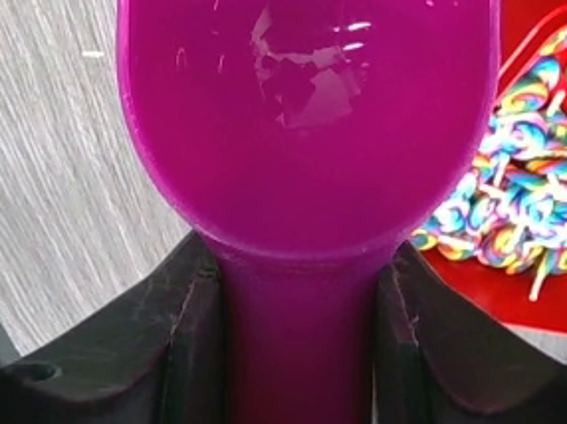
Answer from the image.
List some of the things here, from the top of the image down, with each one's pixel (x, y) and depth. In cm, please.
colorful swirl lollipop: [548, 72]; 37.2 cm
colorful swirl lollipop: [528, 94]; 37.1 cm

